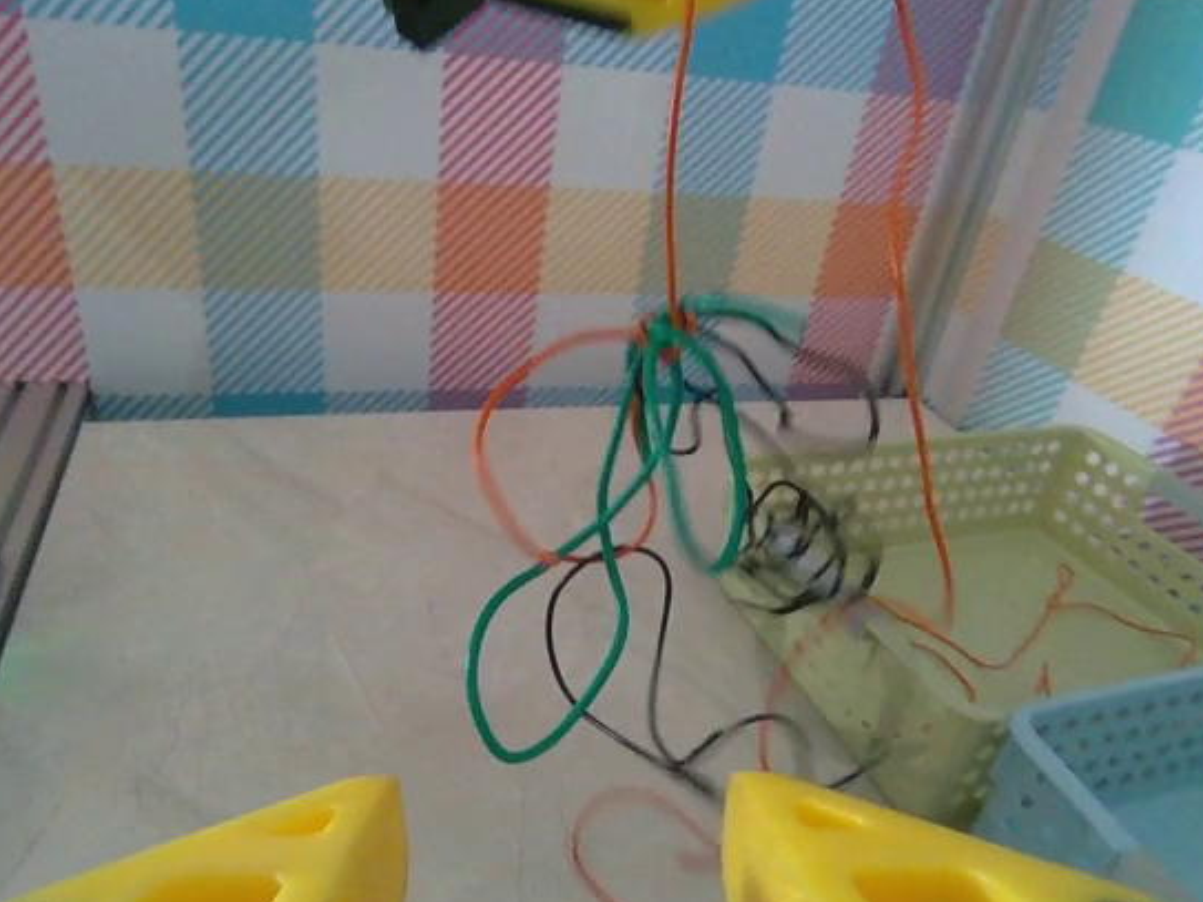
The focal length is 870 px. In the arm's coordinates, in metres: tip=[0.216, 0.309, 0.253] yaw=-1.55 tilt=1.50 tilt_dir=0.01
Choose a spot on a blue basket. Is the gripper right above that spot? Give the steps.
Blue basket: pixel (1133, 783)
Where the gripper would land: below the image
Gap right in the image ~ 0.298 m
Gap up in the image ~ 0.218 m
Image right, in the arm's axes = (cos(yaw), sin(yaw)) = (cos(-1.55), sin(-1.55)) = (0.021, -1.000)
Image up, in the arm's axes = (-sin(yaw), cos(yaw)) = (1.000, 0.021)
Move = gap right * image right + gap up * image up = 0.298 * (0.021, -1.000) + 0.218 * (1.000, 0.021) = (0.224, -0.293) m
New position = tip + move = (0.216, 0.309) + (0.224, -0.293) = (0.440, 0.016) m
Distance to move = sqrt(0.224**2 + (-0.293)**2) = 0.369 m
Lined up (within 0.02 m)? 0.369 >= 0.02, so no
